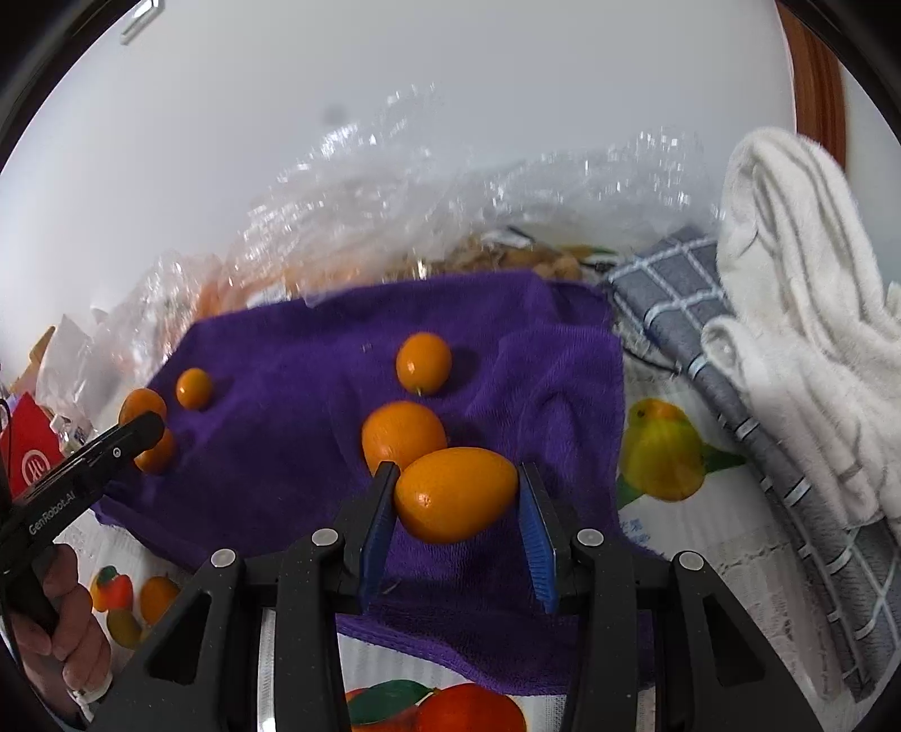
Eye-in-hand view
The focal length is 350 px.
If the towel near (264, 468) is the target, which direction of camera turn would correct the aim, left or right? left
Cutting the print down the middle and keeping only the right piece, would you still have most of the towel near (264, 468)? no
